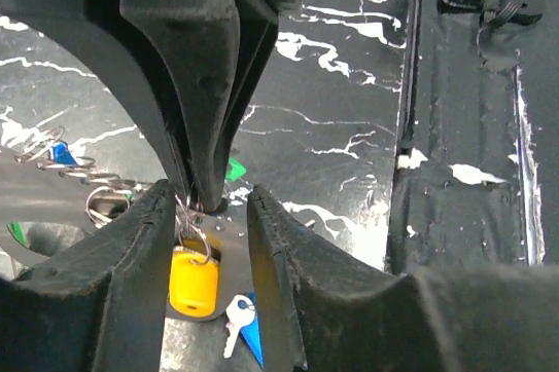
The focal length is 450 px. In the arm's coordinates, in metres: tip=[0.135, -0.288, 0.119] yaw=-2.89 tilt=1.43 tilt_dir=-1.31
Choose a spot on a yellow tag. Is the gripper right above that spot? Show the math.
Yellow tag: at (193, 275)
Where the gripper would land: (209, 189)
Offset right in the image: about -0.011 m
Offset up in the image: about -0.014 m
Image right, in the arm's axes = (cos(yaw), sin(yaw)) = (cos(-2.89), sin(-2.89)) = (-0.969, -0.249)
Image up, in the arm's axes = (-sin(yaw), cos(yaw)) = (0.249, -0.969)
Move = offset right * image right + offset up * image up = -0.011 * (-0.969, -0.249) + (-0.014) * (0.249, -0.969) = (0.007, 0.016) m
New position = tip + move = (0.135, -0.288) + (0.007, 0.016) = (0.142, -0.272) m
Length of the move = sqrt(0.007^2 + 0.016^2) = 0.017 m
Lined up (within 0.02 m)? 0.017 < 0.02, so yes
